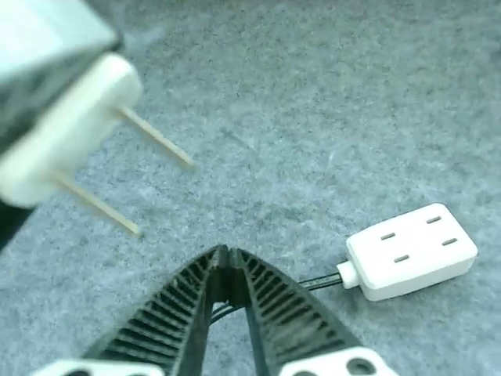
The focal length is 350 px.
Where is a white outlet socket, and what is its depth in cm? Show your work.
Location: (411, 250)
Edges: (340, 276), (466, 233)
Size in pixels = sqrt((466 - 340)^2 + (276 - 233)^2) = 133 px
Real size: about 5.6 cm
Distance = focal length * real size / size in pixels = 350 * 5.6 / 133 = 14.7 cm
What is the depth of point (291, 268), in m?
0.183
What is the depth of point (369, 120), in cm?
21.5
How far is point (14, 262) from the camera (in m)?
0.228
